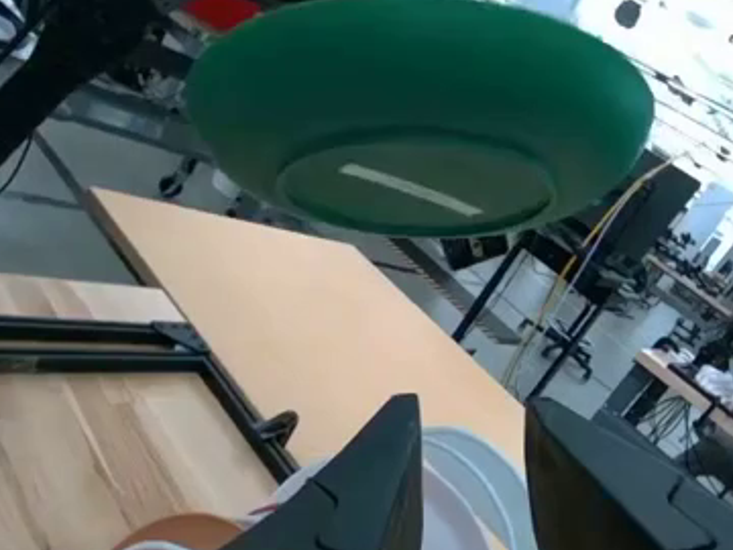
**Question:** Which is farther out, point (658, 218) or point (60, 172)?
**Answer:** Point (60, 172).

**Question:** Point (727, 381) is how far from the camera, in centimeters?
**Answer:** 245 centimetres.

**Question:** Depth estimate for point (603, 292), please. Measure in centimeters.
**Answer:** 281 centimetres.

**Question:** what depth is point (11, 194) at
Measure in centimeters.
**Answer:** 278 centimetres.

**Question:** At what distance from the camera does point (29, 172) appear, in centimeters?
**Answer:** 305 centimetres.

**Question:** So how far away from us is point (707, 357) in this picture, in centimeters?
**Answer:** 263 centimetres.

